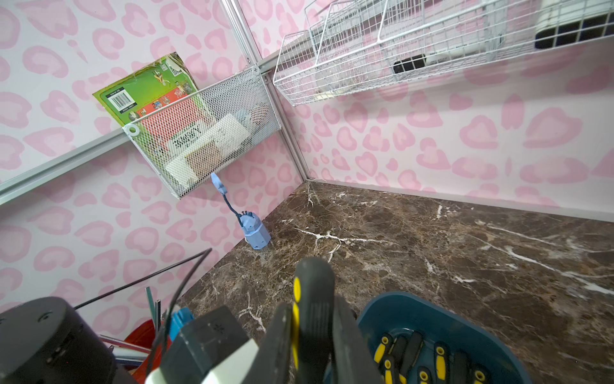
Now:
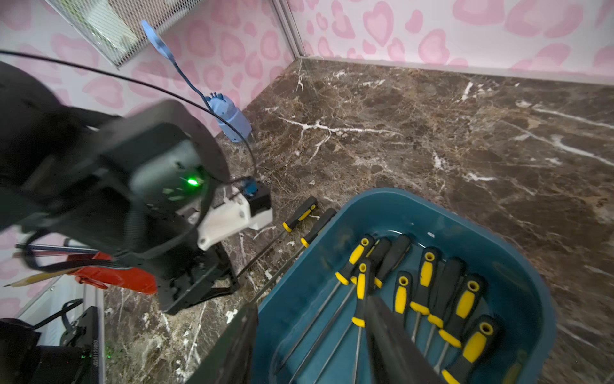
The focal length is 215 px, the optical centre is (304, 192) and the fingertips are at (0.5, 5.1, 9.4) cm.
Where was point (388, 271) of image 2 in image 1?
[409, 368]
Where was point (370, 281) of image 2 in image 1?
[396, 378]
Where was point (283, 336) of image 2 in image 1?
out of view
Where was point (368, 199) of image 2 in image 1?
[382, 301]
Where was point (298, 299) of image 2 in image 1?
out of view
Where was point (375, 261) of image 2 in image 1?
[397, 358]
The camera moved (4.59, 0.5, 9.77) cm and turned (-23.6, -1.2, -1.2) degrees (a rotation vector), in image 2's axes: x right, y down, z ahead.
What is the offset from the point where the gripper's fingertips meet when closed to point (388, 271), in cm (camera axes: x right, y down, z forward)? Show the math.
Same point in image 1: (409, 368)
Lens distortion: small, but non-square pixels can throw off triangulation
Depth ≈ 23.0 cm
Right of the camera ≈ 9.0 cm
Down from the camera ≈ 7.9 cm
Offset = (right, down, depth) − fingertips = (9.0, 7.9, 23.0) − (0.5, 5.1, 9.4) = (8.5, 2.8, 13.6) cm
Would the fingertips close on that exact spot? no
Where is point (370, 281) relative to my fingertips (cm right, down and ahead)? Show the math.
Same point in image 1: (396, 378)
Lens distortion: small, but non-square pixels can throw off triangulation
Depth ≈ 22.0 cm
Right of the camera ≈ 6.7 cm
Down from the camera ≈ 8.5 cm
Offset = (right, down, depth) − fingertips = (6.7, 8.5, 22.0) − (0.5, 5.1, 9.4) = (6.2, 3.4, 12.6) cm
Would the fingertips close on that exact spot? no
